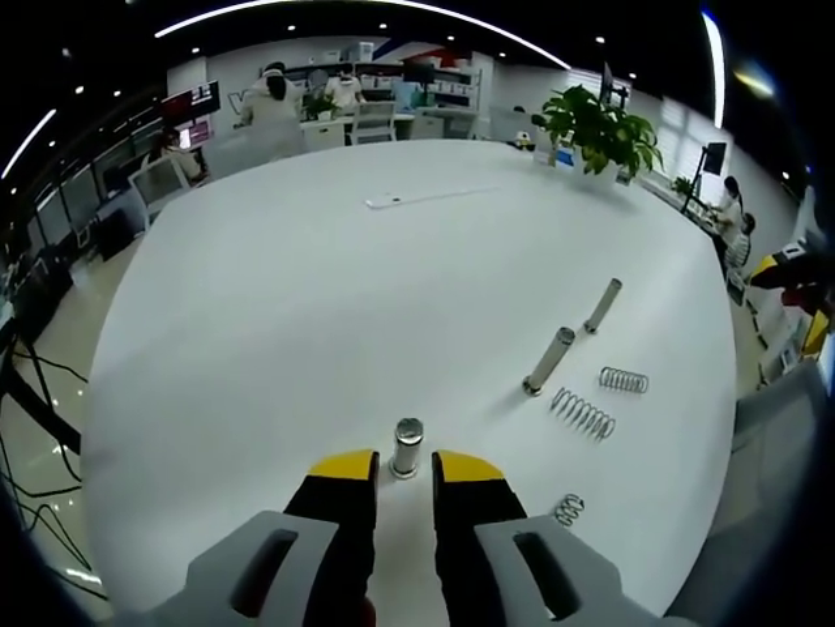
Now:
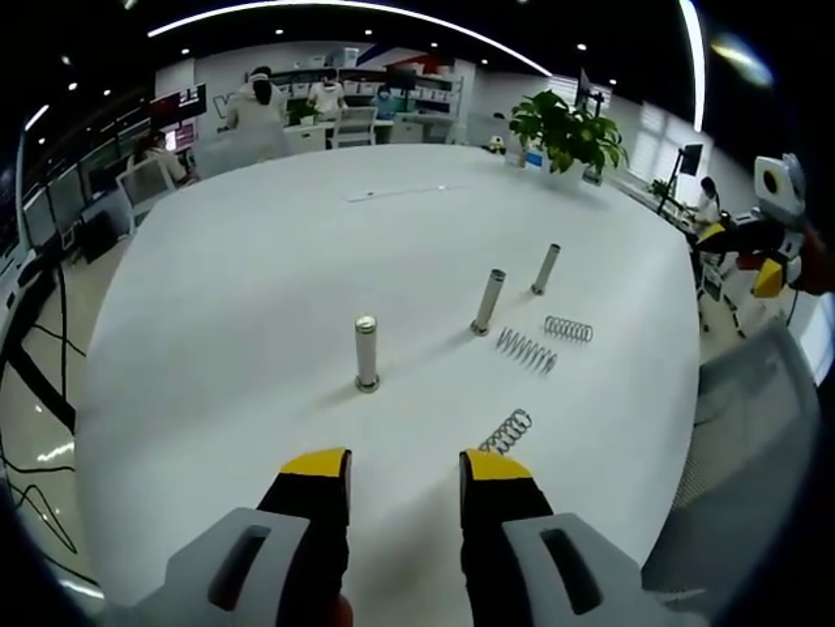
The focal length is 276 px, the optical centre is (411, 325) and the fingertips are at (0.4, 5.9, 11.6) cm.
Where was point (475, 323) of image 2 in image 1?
[528, 381]
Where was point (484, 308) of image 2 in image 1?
[542, 368]
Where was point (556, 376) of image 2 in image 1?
[612, 442]
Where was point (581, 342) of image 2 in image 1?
[635, 395]
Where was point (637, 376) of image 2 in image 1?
[684, 428]
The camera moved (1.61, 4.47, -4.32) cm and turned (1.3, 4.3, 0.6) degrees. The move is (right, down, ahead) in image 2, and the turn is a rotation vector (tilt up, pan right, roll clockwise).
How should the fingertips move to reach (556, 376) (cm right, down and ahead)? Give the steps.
Same point in image 1: (612, 442)
Lens distortion: too large to triangulate
Estimated depth ≈ 20.2 cm
Right of the camera ≈ 12.0 cm
Down from the camera ≈ 4.2 cm
From the fingertips = (right, down, depth) - fingertips = (12.0, 4.2, 20.2) - (0.4, 5.9, 11.6) = (11.6, -1.7, 8.6) cm
Between the fingers? no
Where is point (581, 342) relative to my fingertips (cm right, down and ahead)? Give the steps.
Same point in image 1: (635, 395)
Lens distortion: too large to triangulate
Estimated depth ≈ 23.3 cm
Right of the camera ≈ 16.6 cm
Down from the camera ≈ 1.7 cm
From the fingertips = (right, down, depth) - fingertips = (16.6, 1.7, 23.3) - (0.4, 5.9, 11.6) = (16.2, -4.2, 11.7) cm
Between the fingers? no
